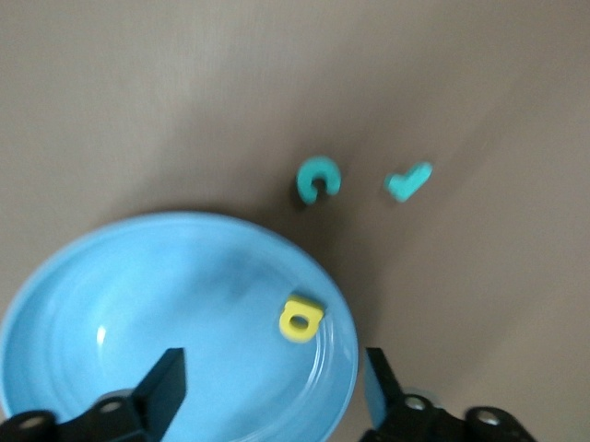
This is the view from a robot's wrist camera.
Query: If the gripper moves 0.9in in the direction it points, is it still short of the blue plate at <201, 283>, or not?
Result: yep
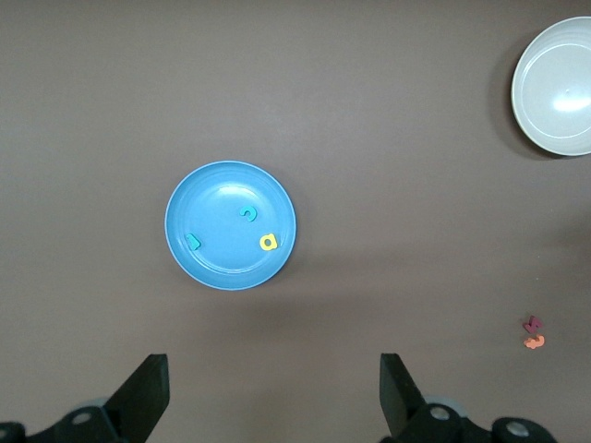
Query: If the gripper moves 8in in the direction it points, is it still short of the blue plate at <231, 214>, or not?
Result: yep
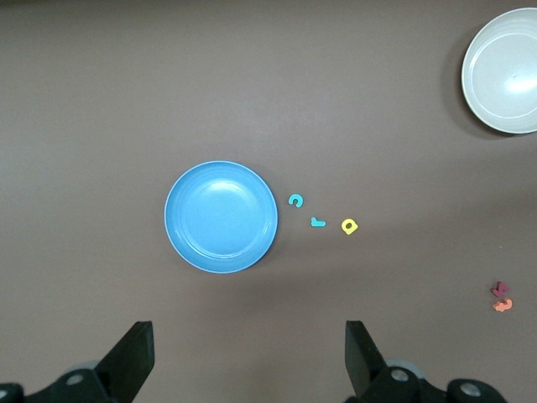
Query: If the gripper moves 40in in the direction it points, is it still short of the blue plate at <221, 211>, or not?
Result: nope
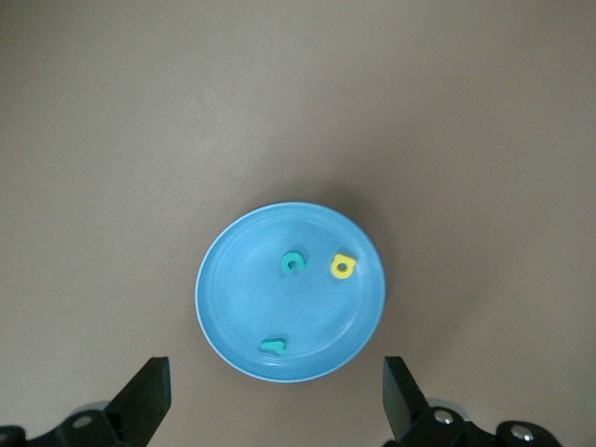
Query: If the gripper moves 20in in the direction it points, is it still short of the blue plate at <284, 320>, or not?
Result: nope
